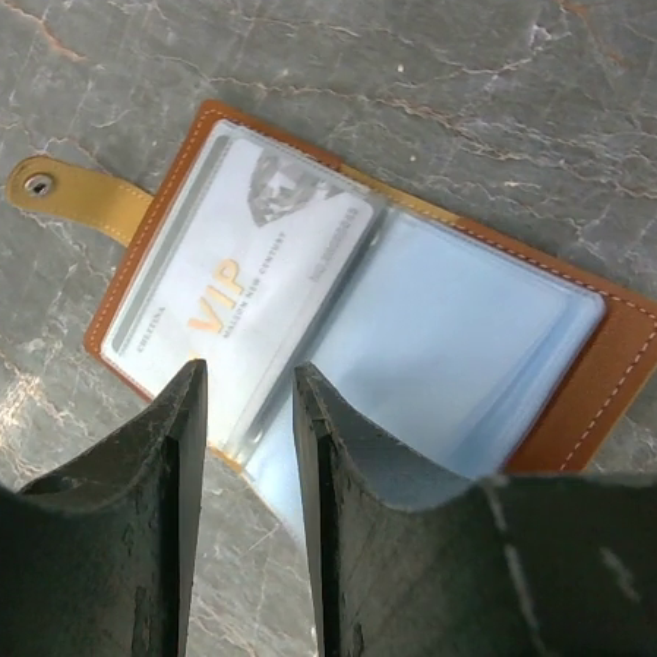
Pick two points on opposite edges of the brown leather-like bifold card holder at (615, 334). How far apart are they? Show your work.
Physical size ≈ 19.3 cm
Edge pixels: (10, 181), (594, 451)
Size in the image = √((594 − 10)² + (451 − 181)²) = 643 px
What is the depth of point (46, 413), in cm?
23.1
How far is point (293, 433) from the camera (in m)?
0.177
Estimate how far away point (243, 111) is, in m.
0.200
